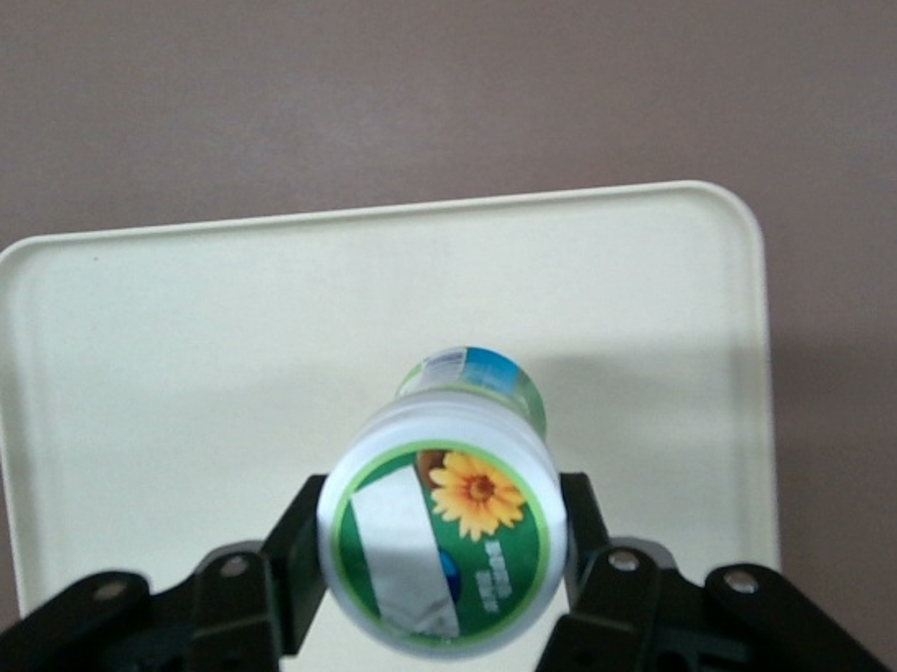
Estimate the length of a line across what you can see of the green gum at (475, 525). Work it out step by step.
True span ≈ 5.2 cm
Opposite edges: (361, 435), (555, 588)
Span in the image = √((555 − 361)² + (588 − 435)²) = 247 px
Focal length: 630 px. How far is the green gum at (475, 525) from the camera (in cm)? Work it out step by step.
Depth = focal length × true span ÷ span in the image = 630 × 5.2 ÷ 247 = 13.3 cm
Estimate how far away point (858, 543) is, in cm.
31.2
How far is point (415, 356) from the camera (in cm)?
31.7
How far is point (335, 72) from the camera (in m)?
0.313
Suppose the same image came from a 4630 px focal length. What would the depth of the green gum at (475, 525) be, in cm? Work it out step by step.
Depth = focal length × true span ÷ span in the image = 4630 × 5.2 ÷ 247 = 97.5 cm
